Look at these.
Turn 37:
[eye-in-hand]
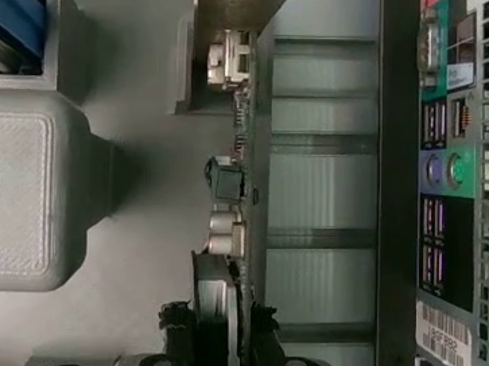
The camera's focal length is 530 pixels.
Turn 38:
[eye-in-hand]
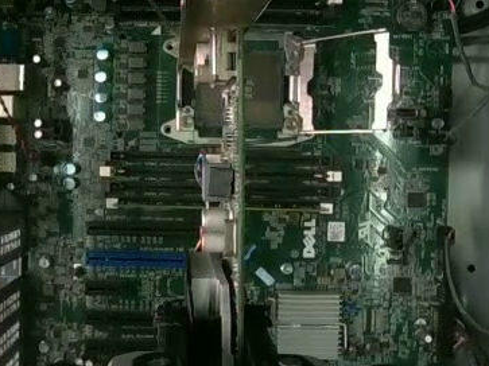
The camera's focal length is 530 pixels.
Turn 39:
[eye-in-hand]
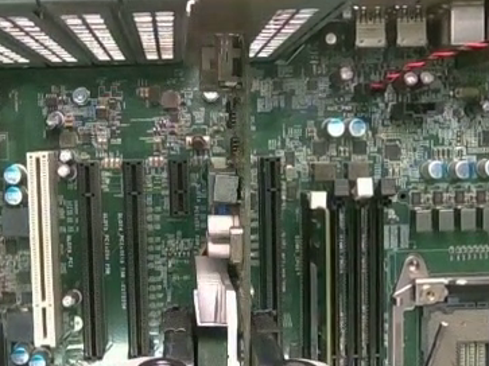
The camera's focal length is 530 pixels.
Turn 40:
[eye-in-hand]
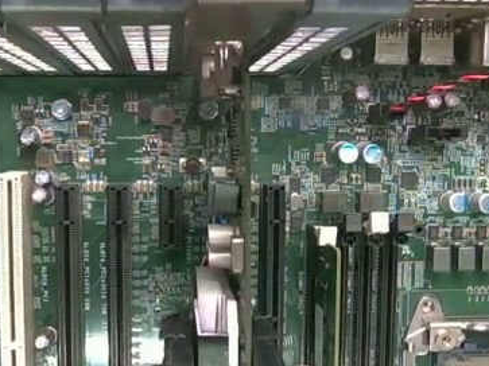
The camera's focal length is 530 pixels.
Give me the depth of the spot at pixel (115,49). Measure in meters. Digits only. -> 0.144
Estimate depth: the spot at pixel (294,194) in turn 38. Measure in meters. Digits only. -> 0.359
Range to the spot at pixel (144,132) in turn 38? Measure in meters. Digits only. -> 0.351
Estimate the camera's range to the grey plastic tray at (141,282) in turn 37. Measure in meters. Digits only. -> 0.211
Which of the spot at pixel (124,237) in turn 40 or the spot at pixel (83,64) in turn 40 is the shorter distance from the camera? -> spot at pixel (83,64) in turn 40
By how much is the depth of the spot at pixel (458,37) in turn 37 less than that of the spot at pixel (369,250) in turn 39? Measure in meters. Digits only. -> 0.065
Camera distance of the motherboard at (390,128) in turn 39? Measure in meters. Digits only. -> 0.251
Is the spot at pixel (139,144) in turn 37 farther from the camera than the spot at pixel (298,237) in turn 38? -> No.
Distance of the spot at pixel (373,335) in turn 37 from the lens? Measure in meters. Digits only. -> 0.227
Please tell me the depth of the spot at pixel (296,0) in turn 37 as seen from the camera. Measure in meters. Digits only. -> 0.222
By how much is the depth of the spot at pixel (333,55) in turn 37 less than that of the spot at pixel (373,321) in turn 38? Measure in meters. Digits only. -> 0.146
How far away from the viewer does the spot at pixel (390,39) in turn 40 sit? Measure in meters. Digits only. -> 0.205
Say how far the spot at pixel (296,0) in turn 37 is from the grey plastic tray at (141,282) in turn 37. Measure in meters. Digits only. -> 0.132
